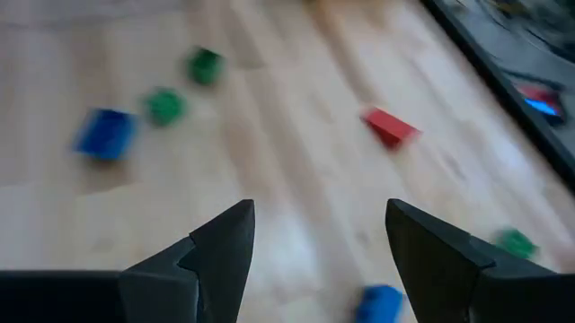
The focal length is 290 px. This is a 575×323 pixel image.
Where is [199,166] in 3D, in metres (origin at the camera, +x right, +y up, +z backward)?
(-0.091, -0.003, -0.291)

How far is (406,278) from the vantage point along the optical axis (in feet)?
0.288

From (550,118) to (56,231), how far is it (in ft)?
5.376

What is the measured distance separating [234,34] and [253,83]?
0.086 metres

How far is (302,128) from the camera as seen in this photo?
33.7 cm

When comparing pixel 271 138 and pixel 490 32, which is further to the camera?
pixel 490 32

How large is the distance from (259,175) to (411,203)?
0.169 metres

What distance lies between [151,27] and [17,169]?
0.216 metres

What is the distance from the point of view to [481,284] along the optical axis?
0.057 m

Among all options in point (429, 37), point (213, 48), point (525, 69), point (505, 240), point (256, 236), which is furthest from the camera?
point (525, 69)

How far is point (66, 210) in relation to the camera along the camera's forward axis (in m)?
0.249

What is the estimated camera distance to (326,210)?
297mm

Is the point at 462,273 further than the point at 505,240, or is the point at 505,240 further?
the point at 505,240

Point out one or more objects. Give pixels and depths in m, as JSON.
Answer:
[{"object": "blue block", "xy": [377, 303], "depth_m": 0.235}]

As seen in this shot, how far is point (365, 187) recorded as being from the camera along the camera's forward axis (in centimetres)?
31.9

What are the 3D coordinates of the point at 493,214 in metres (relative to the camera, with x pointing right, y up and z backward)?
(0.235, -0.060, -0.335)

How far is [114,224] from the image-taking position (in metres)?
0.251

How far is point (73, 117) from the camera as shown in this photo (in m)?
0.288
